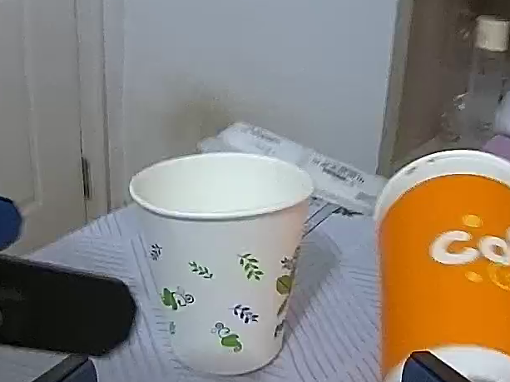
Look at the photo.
**Toward the white floral paper cup at 225,216: must the orange cup at 461,220 shift left or right in the frame?
A) right
B) left**
B) left

**Based on the photo, is the white floral paper cup at 225,216 too wide to grip with fingers that open to 0.11 meters?
A) Yes
B) No**
B) No

